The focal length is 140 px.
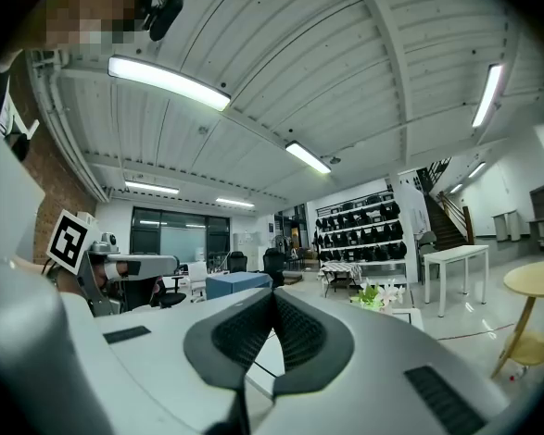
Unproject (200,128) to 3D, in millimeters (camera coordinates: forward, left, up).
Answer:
(1768, 1077, 1345)

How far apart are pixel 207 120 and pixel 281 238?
5.304 metres

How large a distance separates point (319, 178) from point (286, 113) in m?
2.196

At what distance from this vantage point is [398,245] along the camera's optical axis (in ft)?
7.311

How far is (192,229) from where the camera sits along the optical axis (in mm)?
4659

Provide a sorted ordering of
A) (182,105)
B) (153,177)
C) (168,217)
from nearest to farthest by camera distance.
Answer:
1. (182,105)
2. (153,177)
3. (168,217)

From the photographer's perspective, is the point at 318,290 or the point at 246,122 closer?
the point at 246,122

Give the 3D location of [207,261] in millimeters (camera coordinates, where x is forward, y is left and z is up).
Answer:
(4710, 2369, -1600)

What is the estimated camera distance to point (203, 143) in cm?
209.8

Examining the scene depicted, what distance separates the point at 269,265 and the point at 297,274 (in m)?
2.007

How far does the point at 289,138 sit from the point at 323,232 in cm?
239.2

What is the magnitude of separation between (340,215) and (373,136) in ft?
6.129

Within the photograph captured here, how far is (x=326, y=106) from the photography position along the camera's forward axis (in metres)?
1.541

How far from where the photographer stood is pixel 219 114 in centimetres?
138.5

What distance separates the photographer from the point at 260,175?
3.321m

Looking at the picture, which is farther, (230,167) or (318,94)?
(230,167)

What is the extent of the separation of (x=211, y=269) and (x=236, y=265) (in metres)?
1.968

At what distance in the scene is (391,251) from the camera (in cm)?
229.7

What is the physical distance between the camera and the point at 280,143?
2081 mm

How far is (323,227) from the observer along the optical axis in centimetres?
347.1

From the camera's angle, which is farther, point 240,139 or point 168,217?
point 168,217

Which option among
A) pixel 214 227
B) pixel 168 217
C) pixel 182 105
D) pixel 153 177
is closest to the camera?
pixel 182 105

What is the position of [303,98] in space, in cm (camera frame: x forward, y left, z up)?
(144.0, -39.3, 152.2)
